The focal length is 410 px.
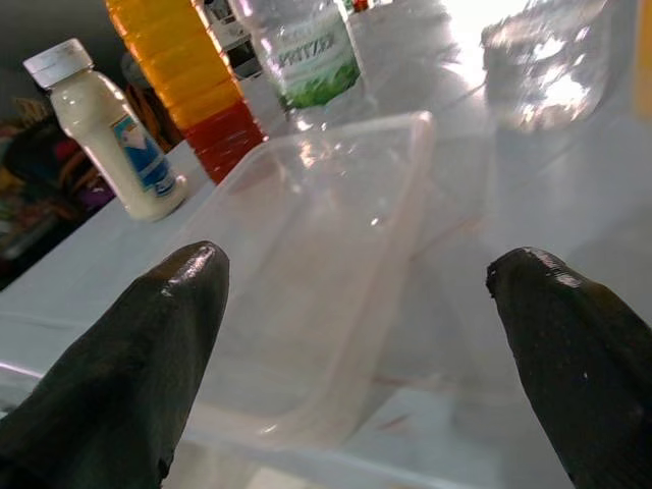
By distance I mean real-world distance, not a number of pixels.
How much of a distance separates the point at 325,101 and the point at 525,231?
15.3 cm

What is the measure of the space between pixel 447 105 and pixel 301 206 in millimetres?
139

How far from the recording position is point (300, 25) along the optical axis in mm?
244

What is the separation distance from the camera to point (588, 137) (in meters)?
0.217

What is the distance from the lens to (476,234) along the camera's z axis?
192 mm

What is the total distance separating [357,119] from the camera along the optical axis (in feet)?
0.915

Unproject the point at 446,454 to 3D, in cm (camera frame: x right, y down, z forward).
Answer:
(3.7, 6.5, 12.6)

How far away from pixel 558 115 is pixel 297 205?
0.164 m

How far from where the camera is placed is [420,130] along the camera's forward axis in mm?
276

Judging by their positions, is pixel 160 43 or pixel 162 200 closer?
pixel 160 43

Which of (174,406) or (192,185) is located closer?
(174,406)

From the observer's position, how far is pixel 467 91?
1.029 ft

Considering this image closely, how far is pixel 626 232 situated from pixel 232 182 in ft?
0.840

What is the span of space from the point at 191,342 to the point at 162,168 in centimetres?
31.1

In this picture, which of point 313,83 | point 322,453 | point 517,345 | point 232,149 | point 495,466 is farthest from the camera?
point 232,149

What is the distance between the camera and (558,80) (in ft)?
0.734

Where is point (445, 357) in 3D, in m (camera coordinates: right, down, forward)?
(0.044, 0.042, 0.151)

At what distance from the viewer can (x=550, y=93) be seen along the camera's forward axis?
229mm

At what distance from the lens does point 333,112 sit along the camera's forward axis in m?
0.274

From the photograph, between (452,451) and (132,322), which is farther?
(452,451)

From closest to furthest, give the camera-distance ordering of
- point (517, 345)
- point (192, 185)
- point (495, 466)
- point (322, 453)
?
point (517, 345) < point (495, 466) < point (322, 453) < point (192, 185)

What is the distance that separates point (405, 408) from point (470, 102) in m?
0.234

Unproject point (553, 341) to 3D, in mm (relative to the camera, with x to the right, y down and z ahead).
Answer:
(42, 18, 76)
